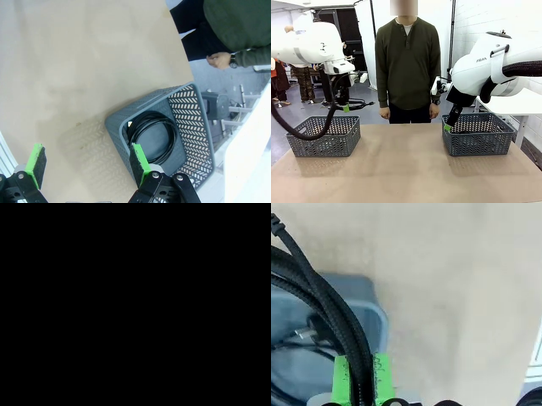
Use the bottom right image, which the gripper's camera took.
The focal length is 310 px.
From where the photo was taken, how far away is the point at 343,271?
38.2 cm

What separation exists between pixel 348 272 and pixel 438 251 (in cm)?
11.9

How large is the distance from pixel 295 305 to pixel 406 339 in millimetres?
160

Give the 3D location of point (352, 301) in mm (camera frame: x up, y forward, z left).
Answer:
(3, 268, 48)

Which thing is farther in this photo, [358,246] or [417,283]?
[417,283]

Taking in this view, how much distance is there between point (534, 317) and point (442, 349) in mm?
154

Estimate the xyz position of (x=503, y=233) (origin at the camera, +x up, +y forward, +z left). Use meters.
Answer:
(0.094, 0.394, -0.132)

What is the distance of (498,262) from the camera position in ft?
1.337

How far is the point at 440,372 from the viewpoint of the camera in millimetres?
458

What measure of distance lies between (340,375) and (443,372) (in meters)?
0.349

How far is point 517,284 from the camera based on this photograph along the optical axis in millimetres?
424

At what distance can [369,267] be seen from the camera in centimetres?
38.5

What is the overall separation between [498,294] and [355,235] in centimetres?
21.4

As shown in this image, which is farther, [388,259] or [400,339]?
[400,339]

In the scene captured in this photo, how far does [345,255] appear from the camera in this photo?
0.376 metres

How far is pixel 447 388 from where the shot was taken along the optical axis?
0.472 metres

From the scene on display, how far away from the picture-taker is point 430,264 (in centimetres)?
39.5

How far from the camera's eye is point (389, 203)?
36.0 cm

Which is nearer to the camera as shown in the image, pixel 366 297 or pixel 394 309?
pixel 366 297

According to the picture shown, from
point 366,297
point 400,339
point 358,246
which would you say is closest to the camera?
point 366,297

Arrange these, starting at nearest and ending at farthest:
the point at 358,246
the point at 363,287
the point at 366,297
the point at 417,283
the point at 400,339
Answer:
the point at 366,297, the point at 363,287, the point at 358,246, the point at 417,283, the point at 400,339

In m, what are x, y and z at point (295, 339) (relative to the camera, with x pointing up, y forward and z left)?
(-0.050, 0.407, 0.154)

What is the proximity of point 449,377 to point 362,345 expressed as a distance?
0.350m
